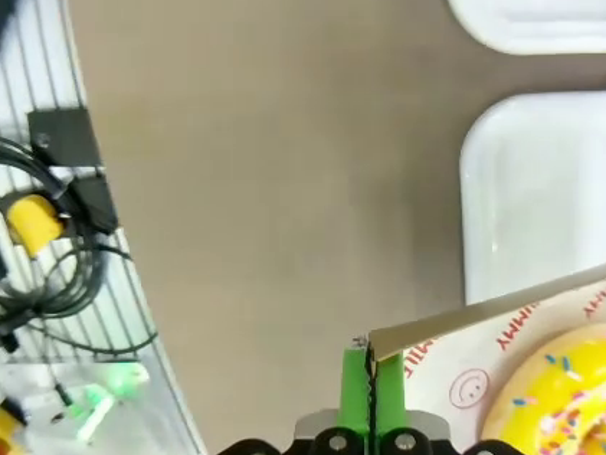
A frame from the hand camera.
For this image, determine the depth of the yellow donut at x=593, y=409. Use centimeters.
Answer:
around 15.0 centimeters
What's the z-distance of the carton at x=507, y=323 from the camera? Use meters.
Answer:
around 0.148 meters
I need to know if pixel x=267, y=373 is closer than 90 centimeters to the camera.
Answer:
yes
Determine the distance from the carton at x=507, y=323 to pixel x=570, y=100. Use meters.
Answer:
around 0.189 meters
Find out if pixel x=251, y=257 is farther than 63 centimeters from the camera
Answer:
no
